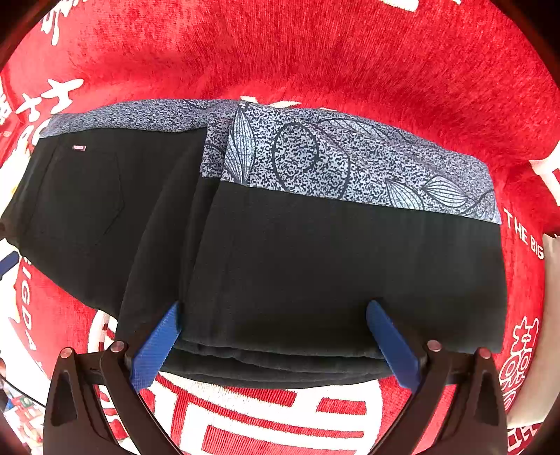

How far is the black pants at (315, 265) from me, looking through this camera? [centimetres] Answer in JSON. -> {"result_cm": 10.5}
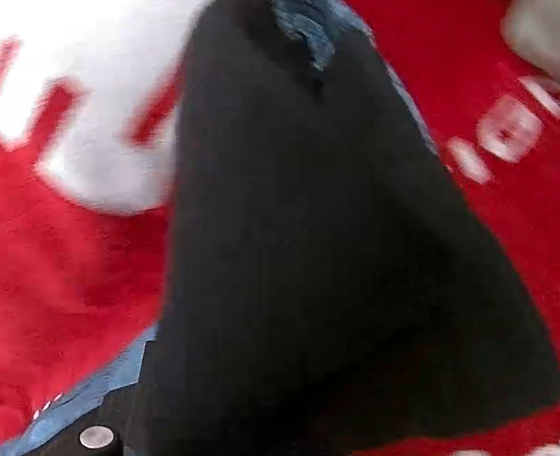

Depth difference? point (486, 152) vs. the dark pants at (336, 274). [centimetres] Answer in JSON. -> {"result_cm": 9.6}
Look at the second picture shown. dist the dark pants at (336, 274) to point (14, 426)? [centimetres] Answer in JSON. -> {"result_cm": 55.3}
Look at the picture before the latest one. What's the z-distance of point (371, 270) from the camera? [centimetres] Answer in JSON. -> {"result_cm": 10.4}
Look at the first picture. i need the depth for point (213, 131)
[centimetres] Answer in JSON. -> {"result_cm": 12.5}
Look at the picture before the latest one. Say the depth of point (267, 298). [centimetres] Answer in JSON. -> {"result_cm": 10.0}
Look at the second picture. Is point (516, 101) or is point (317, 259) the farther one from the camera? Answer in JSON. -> {"result": "point (516, 101)"}
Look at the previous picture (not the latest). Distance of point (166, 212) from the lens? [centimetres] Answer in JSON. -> {"result_cm": 12.4}
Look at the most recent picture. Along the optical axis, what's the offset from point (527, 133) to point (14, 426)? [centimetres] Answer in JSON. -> {"result_cm": 27.2}
